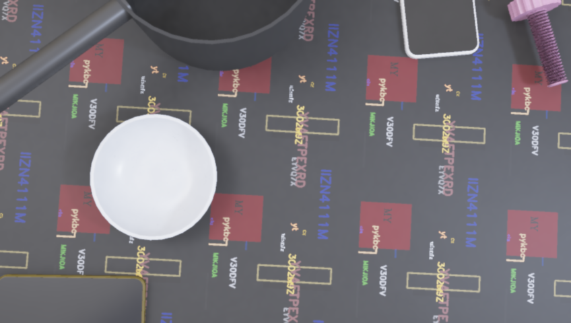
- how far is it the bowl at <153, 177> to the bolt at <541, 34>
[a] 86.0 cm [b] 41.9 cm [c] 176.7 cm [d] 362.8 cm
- b
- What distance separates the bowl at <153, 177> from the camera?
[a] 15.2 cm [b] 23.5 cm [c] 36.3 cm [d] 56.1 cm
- d
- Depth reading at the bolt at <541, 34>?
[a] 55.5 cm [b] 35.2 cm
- a
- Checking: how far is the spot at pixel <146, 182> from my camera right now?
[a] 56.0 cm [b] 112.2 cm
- a
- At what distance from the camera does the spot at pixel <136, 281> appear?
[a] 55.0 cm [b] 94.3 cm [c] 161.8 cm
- a
